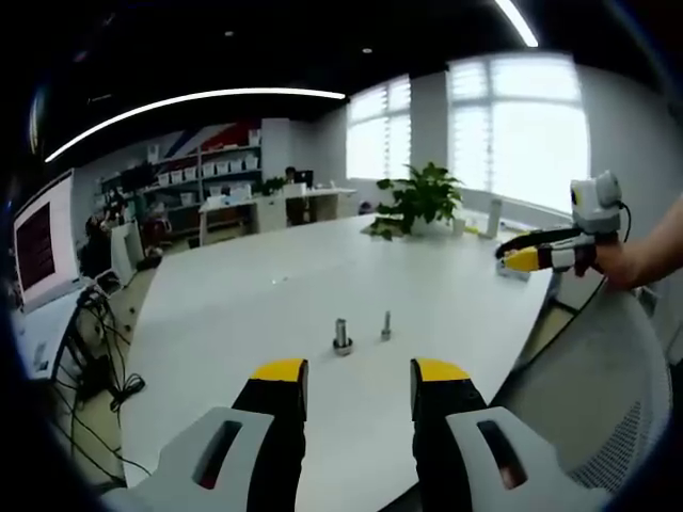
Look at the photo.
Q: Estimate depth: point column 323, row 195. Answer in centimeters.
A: roughly 364.6 centimeters
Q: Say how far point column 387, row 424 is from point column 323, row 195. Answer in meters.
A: roughly 3.687 meters
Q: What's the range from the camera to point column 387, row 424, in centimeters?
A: roughly 24.5 centimeters
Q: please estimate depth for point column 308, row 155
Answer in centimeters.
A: roughly 537.2 centimeters
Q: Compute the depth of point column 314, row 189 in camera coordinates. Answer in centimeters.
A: roughly 369.9 centimeters
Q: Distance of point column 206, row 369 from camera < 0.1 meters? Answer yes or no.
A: no
